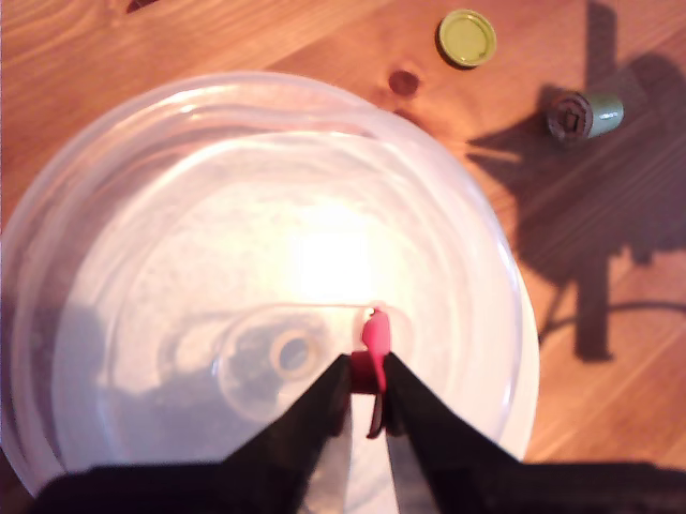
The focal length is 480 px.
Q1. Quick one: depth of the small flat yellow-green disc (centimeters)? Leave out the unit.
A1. 25.1

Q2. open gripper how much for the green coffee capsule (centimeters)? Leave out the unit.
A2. 2.2

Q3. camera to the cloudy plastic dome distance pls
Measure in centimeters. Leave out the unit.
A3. 19.2

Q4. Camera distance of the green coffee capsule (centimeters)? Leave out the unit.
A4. 24.2

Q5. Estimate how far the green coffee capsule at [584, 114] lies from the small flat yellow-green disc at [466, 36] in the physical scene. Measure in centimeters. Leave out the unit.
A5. 7.1

